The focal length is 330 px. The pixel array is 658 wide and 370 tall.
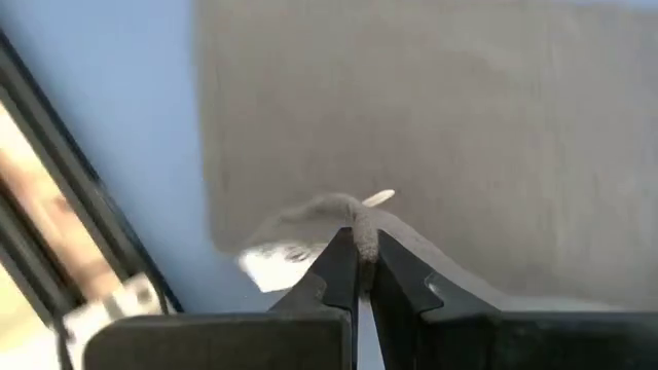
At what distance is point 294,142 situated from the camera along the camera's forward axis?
0.262 meters

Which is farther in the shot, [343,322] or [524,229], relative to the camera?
[524,229]

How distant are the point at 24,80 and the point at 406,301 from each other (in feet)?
1.052

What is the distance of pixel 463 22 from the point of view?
26.7cm

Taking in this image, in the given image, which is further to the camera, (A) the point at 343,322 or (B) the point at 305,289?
(B) the point at 305,289

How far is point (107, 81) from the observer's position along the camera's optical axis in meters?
0.264

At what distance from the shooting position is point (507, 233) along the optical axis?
0.253 metres

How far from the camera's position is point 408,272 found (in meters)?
0.074

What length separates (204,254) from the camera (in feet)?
0.880

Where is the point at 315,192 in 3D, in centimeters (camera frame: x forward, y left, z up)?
(25.9, 1.3, -0.4)

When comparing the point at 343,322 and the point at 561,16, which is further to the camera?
the point at 561,16

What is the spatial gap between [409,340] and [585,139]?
0.900 feet

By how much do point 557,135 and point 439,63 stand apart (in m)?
0.108

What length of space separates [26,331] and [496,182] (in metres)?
0.368

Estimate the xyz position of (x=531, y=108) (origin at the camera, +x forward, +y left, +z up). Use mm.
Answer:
(260, -157, 63)

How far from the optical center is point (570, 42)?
262 millimetres

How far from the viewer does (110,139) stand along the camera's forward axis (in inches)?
10.31

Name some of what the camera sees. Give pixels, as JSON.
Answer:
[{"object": "small white tag", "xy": [269, 263]}]
